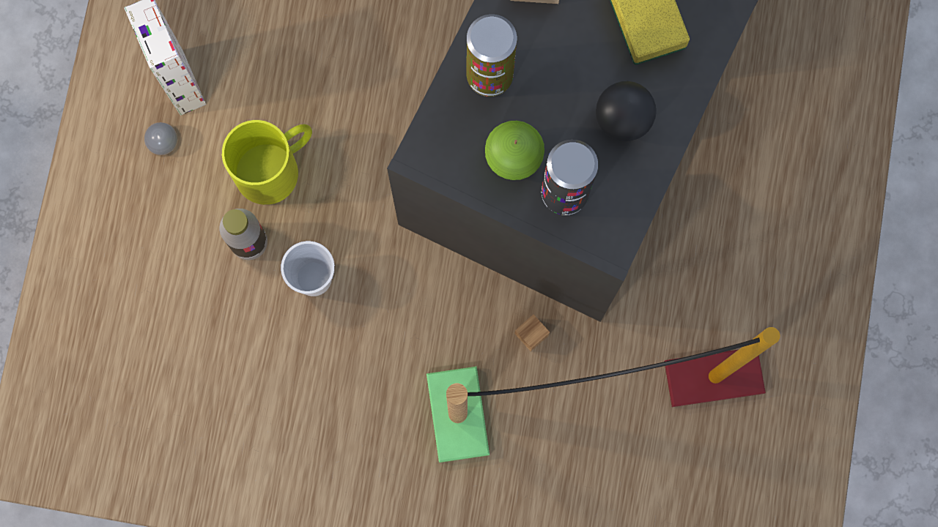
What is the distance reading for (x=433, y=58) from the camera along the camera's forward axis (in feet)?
6.91

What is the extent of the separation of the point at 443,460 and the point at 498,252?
0.28 m

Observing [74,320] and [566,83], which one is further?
[74,320]

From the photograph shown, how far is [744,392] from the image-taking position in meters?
2.01

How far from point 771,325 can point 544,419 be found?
32.0 cm

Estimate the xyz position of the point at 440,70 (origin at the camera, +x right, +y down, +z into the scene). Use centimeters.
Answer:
(-3.2, -21.9, 178.6)

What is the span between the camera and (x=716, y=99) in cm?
209.6

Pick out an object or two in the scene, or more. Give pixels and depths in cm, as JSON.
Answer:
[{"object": "ball", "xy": [626, 110], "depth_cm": 170.9}, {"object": "box", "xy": [165, 55], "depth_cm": 188.9}]

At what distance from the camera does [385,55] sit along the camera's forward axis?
210.6 centimetres

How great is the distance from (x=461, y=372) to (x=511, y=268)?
0.15 m

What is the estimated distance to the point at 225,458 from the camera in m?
2.01

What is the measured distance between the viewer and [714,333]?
2037mm

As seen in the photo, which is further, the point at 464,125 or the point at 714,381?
the point at 714,381

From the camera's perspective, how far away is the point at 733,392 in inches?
79.06

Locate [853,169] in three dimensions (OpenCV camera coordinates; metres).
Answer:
(0.508, -0.124, 2.078)

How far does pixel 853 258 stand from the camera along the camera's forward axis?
2.06m

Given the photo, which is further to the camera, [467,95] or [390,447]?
[390,447]

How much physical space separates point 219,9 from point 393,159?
0.49m
